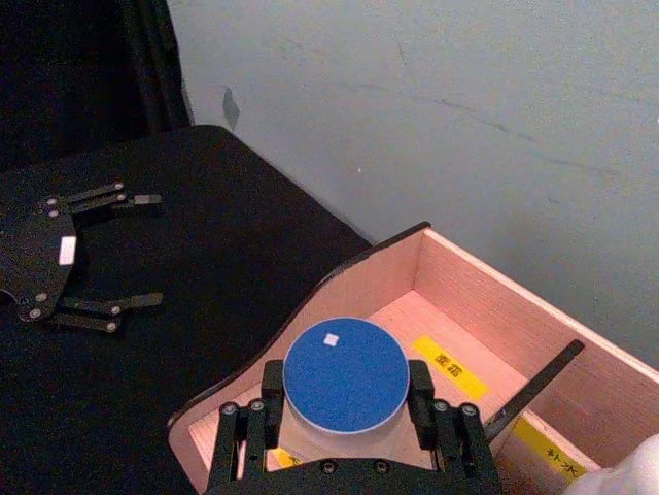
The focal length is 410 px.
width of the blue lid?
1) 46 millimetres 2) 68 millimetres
1
